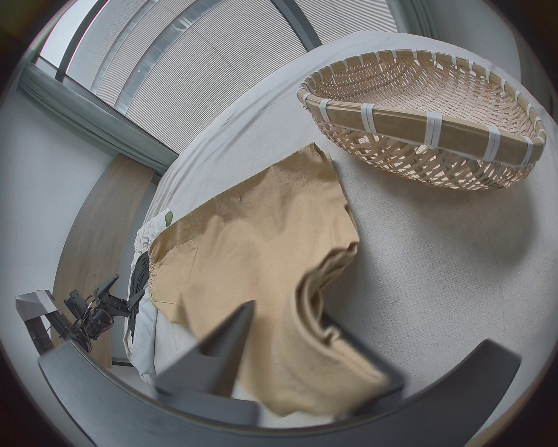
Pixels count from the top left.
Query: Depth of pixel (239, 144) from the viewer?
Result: 0.366 m.
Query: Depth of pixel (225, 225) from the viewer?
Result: 0.255 m.
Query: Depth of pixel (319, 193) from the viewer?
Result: 0.167 m.
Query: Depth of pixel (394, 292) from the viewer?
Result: 0.093 m.
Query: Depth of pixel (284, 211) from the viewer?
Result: 0.188 m.
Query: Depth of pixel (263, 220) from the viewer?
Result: 0.206 m.
